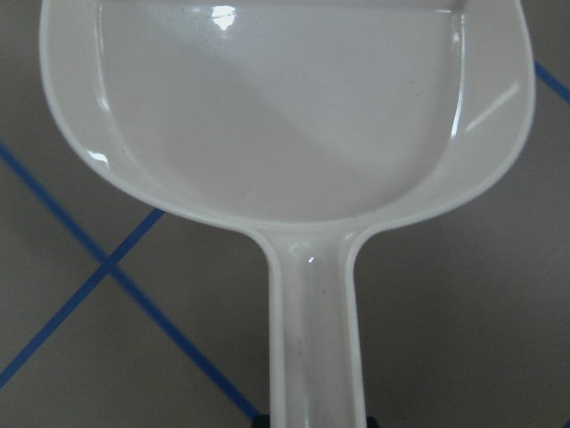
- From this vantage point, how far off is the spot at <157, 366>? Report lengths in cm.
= 39.1
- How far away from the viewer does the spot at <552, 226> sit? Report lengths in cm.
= 37.9
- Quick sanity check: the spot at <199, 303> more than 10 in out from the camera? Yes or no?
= yes
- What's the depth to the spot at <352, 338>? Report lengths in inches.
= 6.1
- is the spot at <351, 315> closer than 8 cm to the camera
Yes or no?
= no
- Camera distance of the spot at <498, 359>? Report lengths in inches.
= 14.7
